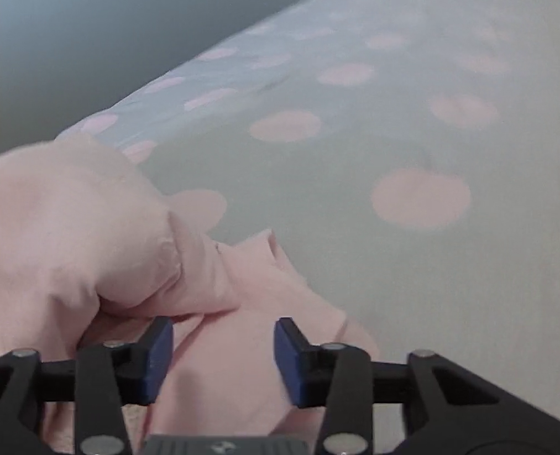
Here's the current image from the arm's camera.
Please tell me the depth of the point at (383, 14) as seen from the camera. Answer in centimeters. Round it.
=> 71 centimeters
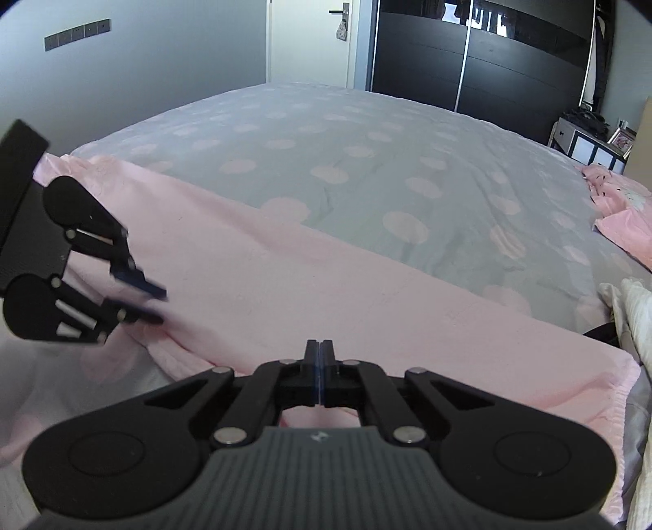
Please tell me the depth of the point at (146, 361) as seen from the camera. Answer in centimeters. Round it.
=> 25 centimeters
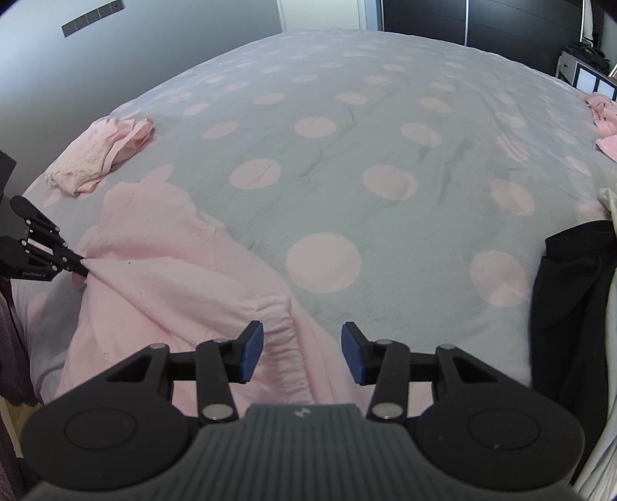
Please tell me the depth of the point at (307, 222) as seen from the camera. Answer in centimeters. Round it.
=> 32 centimeters
